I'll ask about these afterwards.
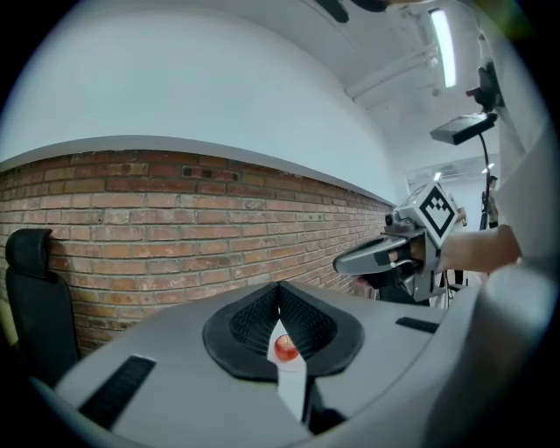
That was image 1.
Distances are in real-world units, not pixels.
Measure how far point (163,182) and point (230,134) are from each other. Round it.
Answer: Approximately 12 inches
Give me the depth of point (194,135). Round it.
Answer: Approximately 13 inches
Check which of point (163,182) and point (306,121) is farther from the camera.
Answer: Point (306,121)
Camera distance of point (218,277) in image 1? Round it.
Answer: Approximately 19 inches
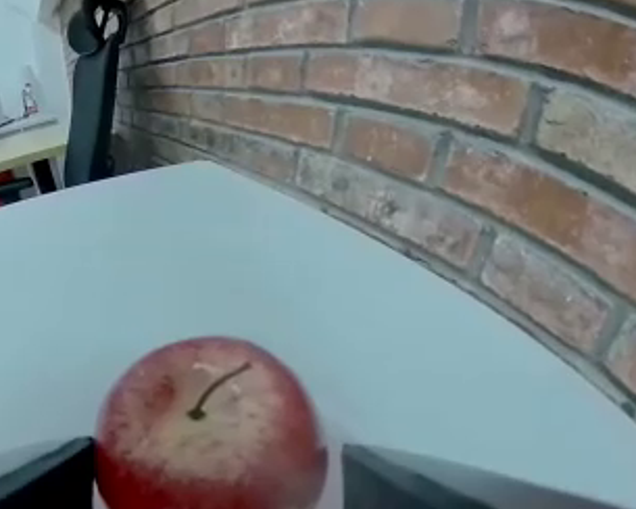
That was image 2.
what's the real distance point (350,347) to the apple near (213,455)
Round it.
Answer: Approximately 7 inches
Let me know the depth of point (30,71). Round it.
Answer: Approximately 54 inches
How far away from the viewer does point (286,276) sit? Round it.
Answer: Approximately 11 inches
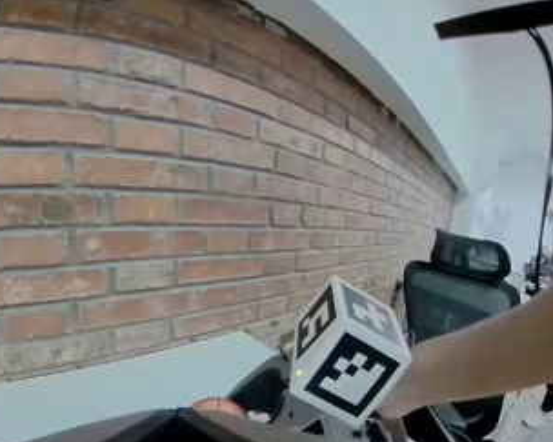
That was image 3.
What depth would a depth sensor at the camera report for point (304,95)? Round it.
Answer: Approximately 28 inches
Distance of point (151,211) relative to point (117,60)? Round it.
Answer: Approximately 10 inches
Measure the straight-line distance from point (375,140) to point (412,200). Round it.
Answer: Approximately 23 inches
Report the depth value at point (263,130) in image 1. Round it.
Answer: Approximately 18 inches
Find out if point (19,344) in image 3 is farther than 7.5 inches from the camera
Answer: Yes
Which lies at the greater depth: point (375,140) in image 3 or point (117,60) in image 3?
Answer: Point (375,140) in image 3
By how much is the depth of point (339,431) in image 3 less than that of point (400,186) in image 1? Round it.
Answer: 79 inches
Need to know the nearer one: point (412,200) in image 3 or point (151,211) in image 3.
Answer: Point (151,211) in image 3
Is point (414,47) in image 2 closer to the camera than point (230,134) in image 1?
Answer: Yes
